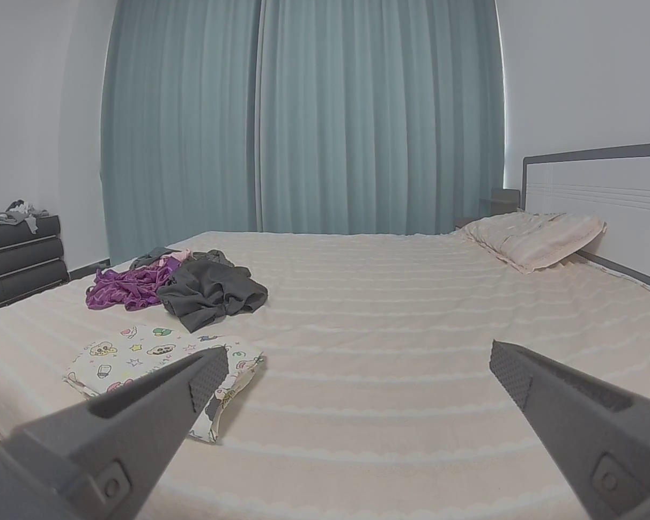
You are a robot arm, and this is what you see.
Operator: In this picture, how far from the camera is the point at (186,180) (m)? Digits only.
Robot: 1.98
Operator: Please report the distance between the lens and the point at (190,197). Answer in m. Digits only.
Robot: 2.01
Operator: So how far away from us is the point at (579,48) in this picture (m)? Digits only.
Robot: 0.67
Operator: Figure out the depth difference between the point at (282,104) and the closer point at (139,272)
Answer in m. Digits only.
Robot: 0.93
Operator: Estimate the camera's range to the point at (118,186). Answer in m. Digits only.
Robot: 2.11
